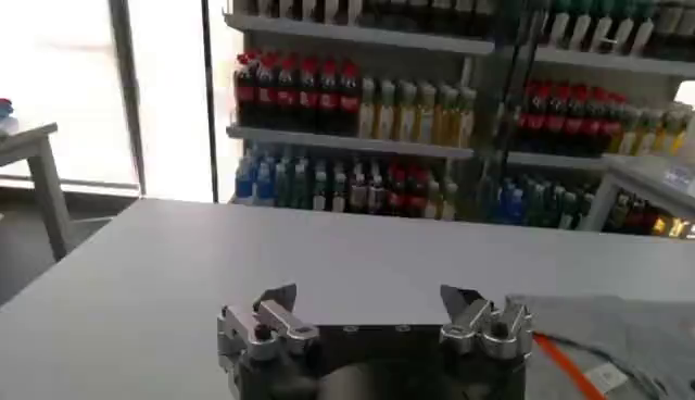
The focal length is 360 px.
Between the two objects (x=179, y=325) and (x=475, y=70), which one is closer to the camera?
(x=179, y=325)

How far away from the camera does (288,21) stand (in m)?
1.131

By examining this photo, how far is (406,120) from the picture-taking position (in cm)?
127.4

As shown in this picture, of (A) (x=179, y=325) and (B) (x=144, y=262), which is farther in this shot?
(B) (x=144, y=262)

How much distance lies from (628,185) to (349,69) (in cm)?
98.0

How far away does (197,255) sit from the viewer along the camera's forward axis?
1.431 ft

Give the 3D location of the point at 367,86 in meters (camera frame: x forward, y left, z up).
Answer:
(1.243, -0.066, 0.409)

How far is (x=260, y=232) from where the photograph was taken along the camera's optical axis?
1.643ft

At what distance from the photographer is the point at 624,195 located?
4.628ft

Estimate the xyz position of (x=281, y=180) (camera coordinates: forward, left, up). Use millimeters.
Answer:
(1332, 248, 87)

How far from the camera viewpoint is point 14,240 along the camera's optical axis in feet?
5.799

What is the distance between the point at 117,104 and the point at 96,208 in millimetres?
670

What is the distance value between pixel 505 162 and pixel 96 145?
6.832 feet

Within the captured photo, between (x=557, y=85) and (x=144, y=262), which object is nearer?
(x=144, y=262)

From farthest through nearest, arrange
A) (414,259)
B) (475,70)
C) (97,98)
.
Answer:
(97,98)
(475,70)
(414,259)

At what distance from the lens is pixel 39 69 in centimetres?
180.2

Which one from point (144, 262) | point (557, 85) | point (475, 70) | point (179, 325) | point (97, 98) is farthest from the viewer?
point (97, 98)

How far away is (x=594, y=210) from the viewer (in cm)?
123.5

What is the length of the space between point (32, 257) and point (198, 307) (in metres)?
1.877

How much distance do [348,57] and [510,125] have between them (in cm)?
71.4

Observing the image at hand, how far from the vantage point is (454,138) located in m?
1.307

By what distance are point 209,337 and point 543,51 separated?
51.21 inches

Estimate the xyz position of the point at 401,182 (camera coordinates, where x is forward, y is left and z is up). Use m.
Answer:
(1.347, -0.197, 0.084)
